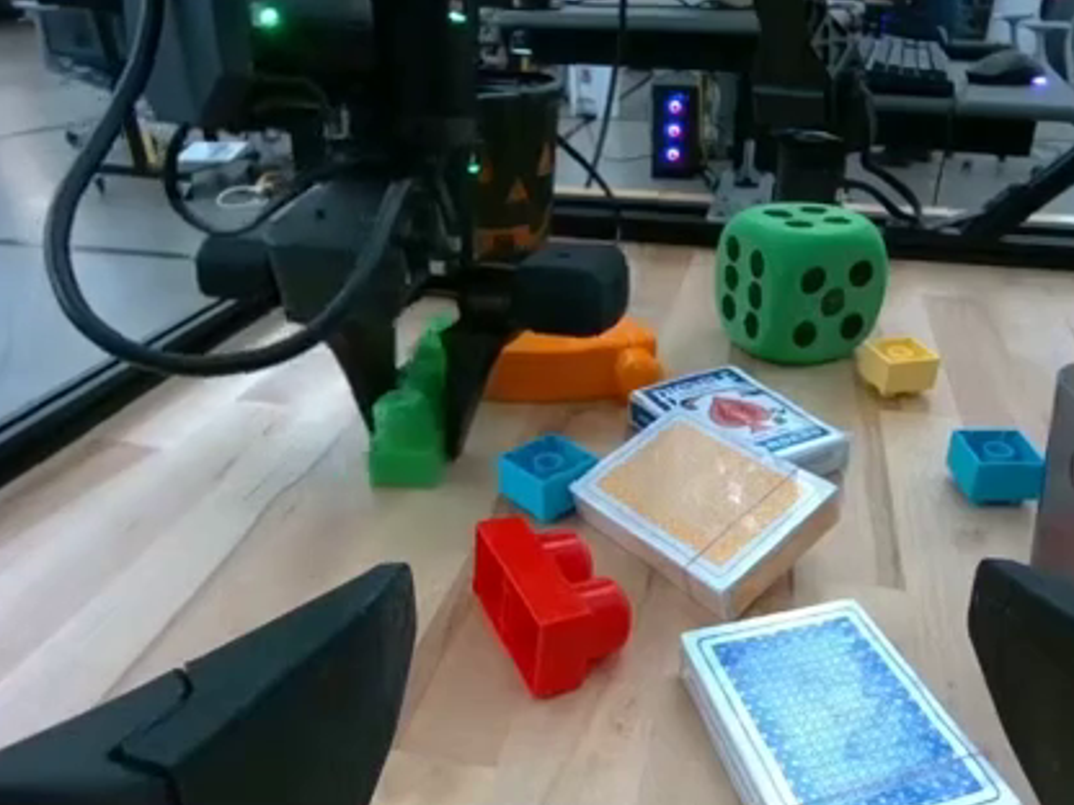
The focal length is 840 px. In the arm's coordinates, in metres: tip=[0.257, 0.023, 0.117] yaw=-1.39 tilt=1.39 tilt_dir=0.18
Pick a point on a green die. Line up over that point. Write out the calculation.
Green die: at (804, 248)
Going straight down, the gripper lands: below the picture
Gap right in the picture ≈ 0.091 m
Gap up in the picture ≈ 0.381 m
Picture right, in the arm's axes = (cos(yaw), sin(yaw)) = (cos(-1.39), sin(-1.39)) = (0.180, -0.984)
Picture up, in the arm's axes = (-sin(yaw), cos(yaw)) = (0.984, 0.180)
Move = gap right × picture right + gap up × picture up = 0.091 × (0.180, -0.984) + 0.381 × (0.984, 0.180) = (0.391, -0.021) m
New position = tip + move = (0.257, 0.023) + (0.391, -0.021) = (0.648, 0.002) m
Distance to move = √(0.391² + (-0.021)²) = 0.392 m
Lined up before the move (within 0.02 m)? 0.392 ≥ 0.02, so no
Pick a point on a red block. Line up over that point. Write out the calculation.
Red block: at (556, 610)
Going straight down, the gripper lands: below the picture
Gap right in the picture ≈ -0.033 m
Gap up in the picture ≈ 0.128 m
Picture right, in the arm's axes = (cos(yaw), sin(yaw)) = (cos(-1.39), sin(-1.39)) = (0.180, -0.984)
Picture up, in the arm's axes = (-sin(yaw), cos(yaw)) = (0.984, 0.180)
Move = gap right × picture right + gap up × picture up = -0.033 × (0.180, -0.984) + 0.128 × (0.984, 0.180) = (0.120, 0.056) m
New position = tip + move = (0.257, 0.023) + (0.120, 0.056) = (0.377, 0.079) m
Distance to move = √(0.120² + 0.056²) = 0.132 m
Lined up before the move (within 0.02 m)? 0.132 ≥ 0.02, so no
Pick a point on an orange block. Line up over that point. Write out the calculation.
Orange block: at (551, 367)
Going straight down, the gripper lands: below the picture
Gap right in the picture ≈ -0.051 m
Gap up in the picture ≈ 0.334 m
Picture right, in the arm's axes = (cos(yaw), sin(yaw)) = (cos(-1.39), sin(-1.39)) = (0.180, -0.984)
Picture up, in the arm's axes = (-sin(yaw), cos(yaw)) = (0.984, 0.180)
Move = gap right × picture right + gap up × picture up = -0.051 × (0.180, -0.984) + 0.334 × (0.984, 0.180) = (0.319, 0.110) m
New position = tip + move = (0.257, 0.023) + (0.319, 0.110) = (0.576, 0.133) m
Distance to move = √(0.319² + 0.110²) = 0.337 m
Lined up before the move (within 0.02 m)? 0.337 ≥ 0.02, so no
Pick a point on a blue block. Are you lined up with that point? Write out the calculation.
Blue block: at (540, 468)
Going straight down, the gripper lands: below the picture
Gap right in the picture ≈ -0.047 m
Gap up in the picture ≈ 0.227 m
Picture right, in the arm's axes = (cos(yaw), sin(yaw)) = (cos(-1.39), sin(-1.39)) = (0.180, -0.984)
Picture up, in the arm's axes = (-sin(yaw), cos(yaw)) = (0.984, 0.180)
Move = gap right × picture right + gap up × picture up = -0.047 × (0.180, -0.984) + 0.227 × (0.984, 0.180) = (0.215, 0.087) m
New position = tip + move = (0.257, 0.023) + (0.215, 0.087) = (0.472, 0.110) m
Distance to move = √(0.215² + 0.087²) = 0.232 m
Lined up (within 0.02 m)? 0.232 ≥ 0.02, so no
